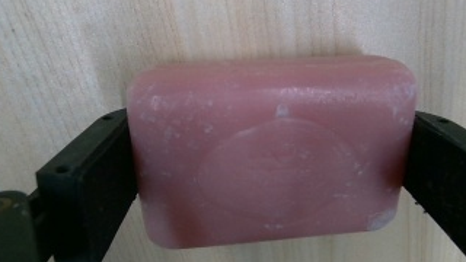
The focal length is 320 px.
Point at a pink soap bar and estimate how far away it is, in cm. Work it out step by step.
Position in the image: (270, 137)
Opposite edges: (138, 158), (408, 143)
Apparent size = √((408 - 138)² + (158 - 143)²) = 270 px
True size ≈ 6.6 cm
Depth = focal length · true size / apparent size = 320 · 6.6 / 270 = 7.8 cm
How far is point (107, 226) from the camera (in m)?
0.07
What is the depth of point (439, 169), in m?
0.07
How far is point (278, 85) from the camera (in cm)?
7.0
